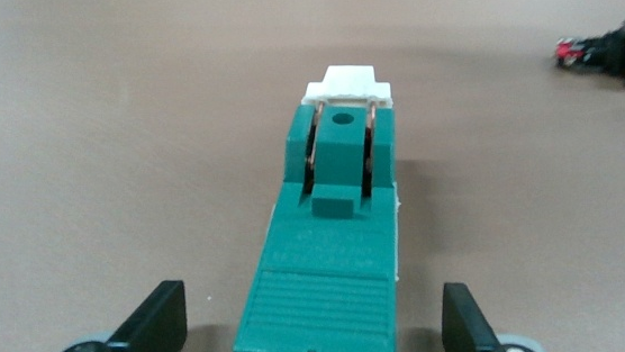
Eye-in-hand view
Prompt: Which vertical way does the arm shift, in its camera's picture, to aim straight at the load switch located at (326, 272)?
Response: Up

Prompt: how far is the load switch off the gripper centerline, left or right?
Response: Right 0.6cm

